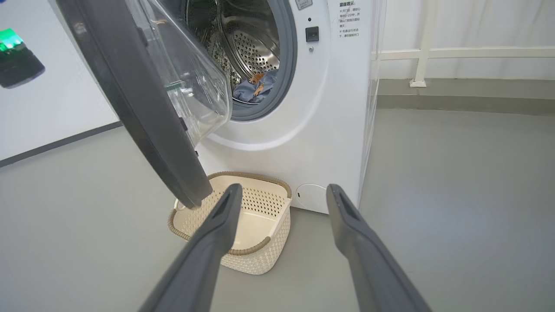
farther from camera: the basket at (255,255) than the surface at (125,191)? True or false?
false
how far is it the surface at (350,98) to the basket at (255,255)
Measure in inches.
12.9 inches
need distance the surface at (337,85) to the surface at (56,150)
Measure in inches.
72.6 inches
